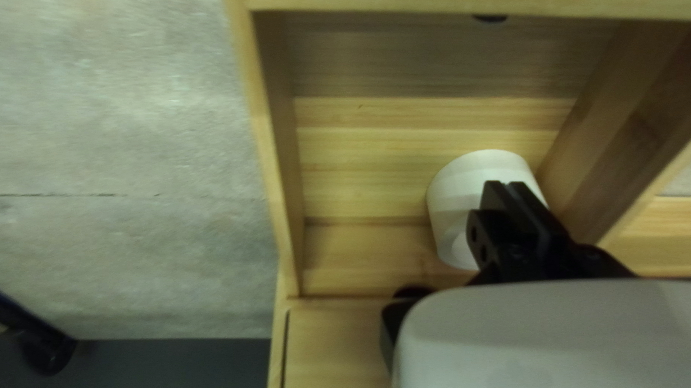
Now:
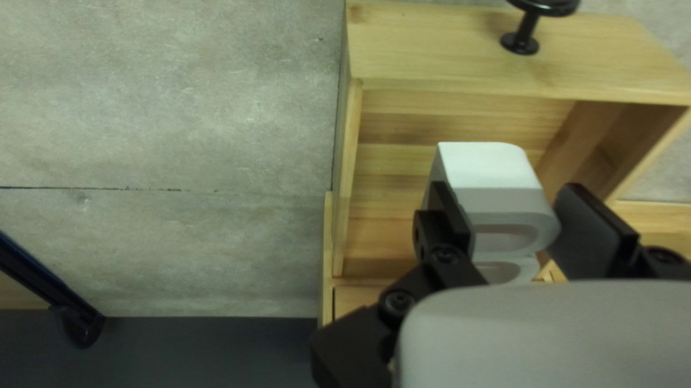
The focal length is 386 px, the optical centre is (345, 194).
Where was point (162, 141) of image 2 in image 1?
[75, 133]
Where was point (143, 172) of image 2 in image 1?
[64, 174]
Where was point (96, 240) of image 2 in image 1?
[38, 256]
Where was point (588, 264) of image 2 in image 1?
on the gripper
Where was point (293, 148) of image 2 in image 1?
[237, 137]
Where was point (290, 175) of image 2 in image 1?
[242, 174]
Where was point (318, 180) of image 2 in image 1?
hidden
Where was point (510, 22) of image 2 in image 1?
out of view
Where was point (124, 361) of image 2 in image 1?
out of view
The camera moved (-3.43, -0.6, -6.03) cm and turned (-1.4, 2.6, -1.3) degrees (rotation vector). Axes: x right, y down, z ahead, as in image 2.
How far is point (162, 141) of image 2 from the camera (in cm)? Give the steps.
Same point in image 1: (75, 133)
Lens distortion: small
With the camera's turn undone = (75, 133) rotated by (1.4, -2.6, 1.3) degrees = (48, 114)
Disparity in x = 48 - 162 = -114 px
Pixels from centre = 48 - 345 = -297 px
Depth = (focal length * move right - pixels from centre * move ahead) / disparity = (386 * (-3.43) - (-297) * (-6.03)) / (-114) = (-1323.98 - 1790.91) / (-114) = -3114.89 / (-114) = 27.3 cm
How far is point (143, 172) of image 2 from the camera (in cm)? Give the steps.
Same point in image 1: (64, 174)
Lens distortion: small
With the camera's turn undone = (64, 174) rotated by (1.4, -2.6, 1.3) degrees = (36, 157)
Disparity in x = 36 - 143 = -107 px
Pixels from centre = 36 - 345 = -309 px
Depth = (focal length * move right - pixels from centre * move ahead) / disparity = (386 * (-3.43) - (-309) * (-6.03)) / (-107) = (-1323.98 - 1863.27) / (-107) = -3187.25 / (-107) = 29.8 cm
